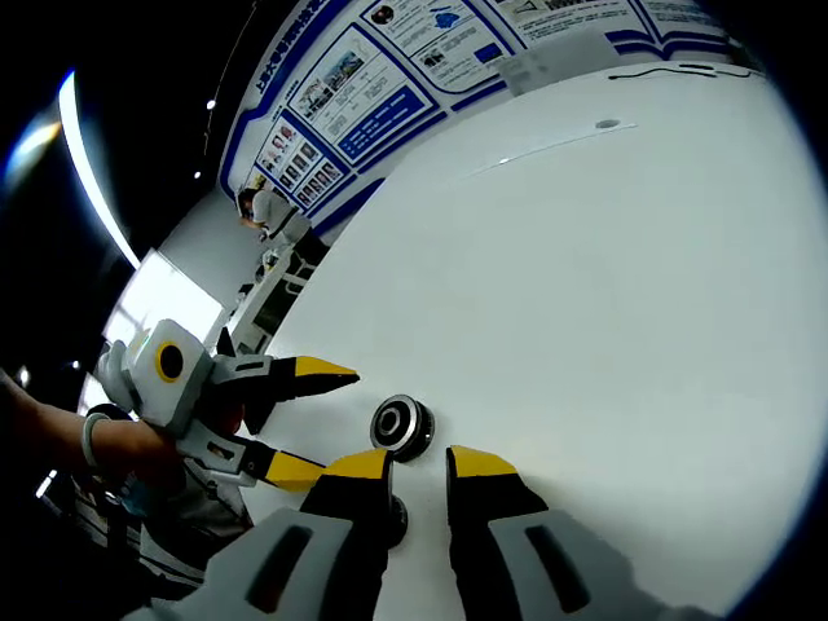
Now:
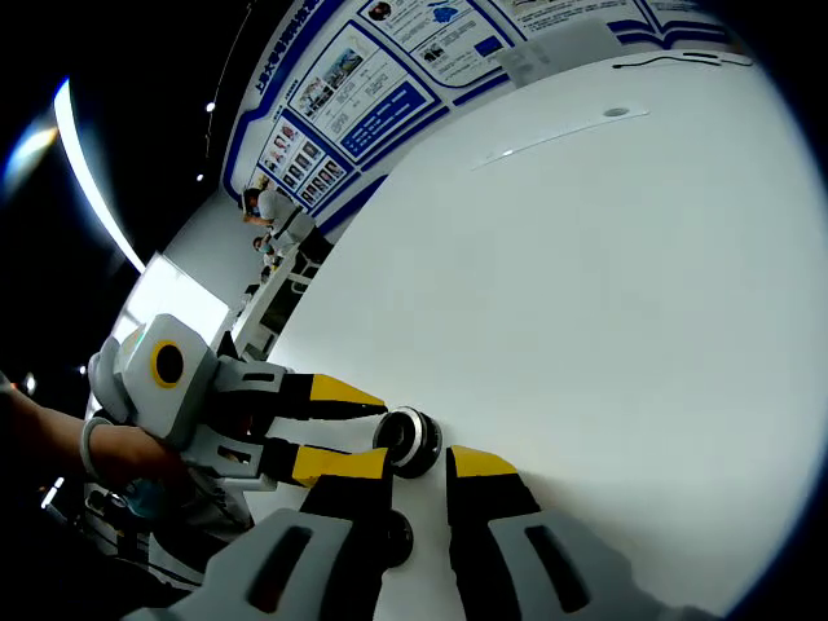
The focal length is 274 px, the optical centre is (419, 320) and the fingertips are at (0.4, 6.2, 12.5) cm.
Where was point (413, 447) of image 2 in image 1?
[408, 433]
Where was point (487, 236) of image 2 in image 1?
[479, 241]
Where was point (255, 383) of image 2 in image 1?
[248, 371]
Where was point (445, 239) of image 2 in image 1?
[440, 244]
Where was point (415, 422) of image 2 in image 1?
[411, 409]
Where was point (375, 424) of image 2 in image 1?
[370, 417]
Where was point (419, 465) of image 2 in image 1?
[413, 448]
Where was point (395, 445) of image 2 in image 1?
[390, 431]
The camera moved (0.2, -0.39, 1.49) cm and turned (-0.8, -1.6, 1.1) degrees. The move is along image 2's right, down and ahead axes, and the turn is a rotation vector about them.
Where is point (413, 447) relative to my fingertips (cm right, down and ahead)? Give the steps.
Same point in image 1: (408, 433)
Lens distortion: too large to triangulate
Estimated depth ≈ 13.7 cm
Right of the camera ≈ -0.3 cm
Down from the camera ≈ 6.9 cm
From the fingertips = (right, down, depth) − fingertips = (-0.3, 6.9, 13.7) − (0.4, 6.2, 12.5) = (-0.7, 0.7, 1.2) cm
If I closed now, would that point be between the fingertips? maybe
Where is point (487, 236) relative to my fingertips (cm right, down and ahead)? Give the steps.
Same point in image 1: (479, 241)
Lens distortion: small
Without the rotation = (479, 241) rotated by (0.8, 1.6, -1.1) degrees = (486, 235)
Disparity in x = 486 − 487 = -1 px, too small to triangulate
Estimated depth ≈ 24.3 cm
Right of the camera ≈ 6.4 cm
Down from the camera ≈ -7.9 cm
From the fingertips = (right, down, depth) − fingertips = (6.4, -7.9, 24.3) − (0.4, 6.2, 12.5) = (6.0, -14.1, 11.8) cm
If I closed now, would that point be between the fingertips? no
